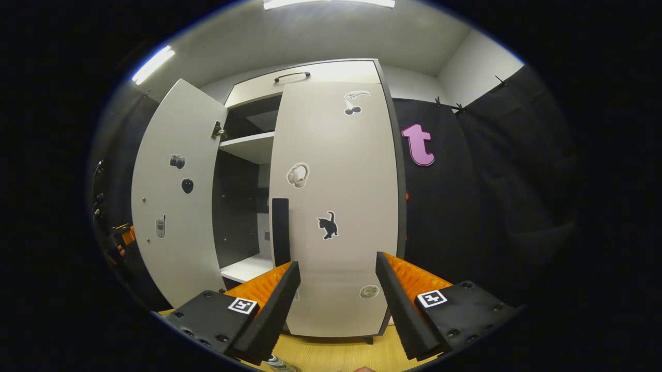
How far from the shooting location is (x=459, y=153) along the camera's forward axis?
0.747 m

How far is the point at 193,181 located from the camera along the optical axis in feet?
1.051

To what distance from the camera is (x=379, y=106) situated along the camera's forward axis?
31.8cm

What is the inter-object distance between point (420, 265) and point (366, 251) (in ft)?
2.341

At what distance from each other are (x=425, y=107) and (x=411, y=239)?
931 millimetres

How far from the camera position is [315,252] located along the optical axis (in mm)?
296

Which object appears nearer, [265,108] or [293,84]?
[293,84]

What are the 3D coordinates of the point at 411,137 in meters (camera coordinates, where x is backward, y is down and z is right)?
(-0.824, -0.339, 0.454)

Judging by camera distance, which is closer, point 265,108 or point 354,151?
point 354,151

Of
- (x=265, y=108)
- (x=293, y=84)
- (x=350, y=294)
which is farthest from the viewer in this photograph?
(x=265, y=108)

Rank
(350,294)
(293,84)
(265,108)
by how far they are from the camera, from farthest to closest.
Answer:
(265,108) → (293,84) → (350,294)

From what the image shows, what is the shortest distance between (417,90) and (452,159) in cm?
111.9

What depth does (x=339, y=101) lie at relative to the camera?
0.330m

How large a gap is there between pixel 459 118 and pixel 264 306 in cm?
129.5

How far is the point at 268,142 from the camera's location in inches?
16.71

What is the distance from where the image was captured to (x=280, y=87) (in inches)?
15.74

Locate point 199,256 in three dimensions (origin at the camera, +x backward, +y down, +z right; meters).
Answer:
(-0.314, 0.209, -0.368)

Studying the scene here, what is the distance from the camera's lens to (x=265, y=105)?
1.473 feet

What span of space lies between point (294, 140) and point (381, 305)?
45.6 centimetres

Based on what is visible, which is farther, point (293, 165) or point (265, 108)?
point (265, 108)

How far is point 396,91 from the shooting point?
4.178 ft

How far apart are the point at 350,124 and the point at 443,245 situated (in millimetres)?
869

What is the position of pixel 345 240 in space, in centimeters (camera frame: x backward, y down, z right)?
(-29.3, 10.6, 2.5)
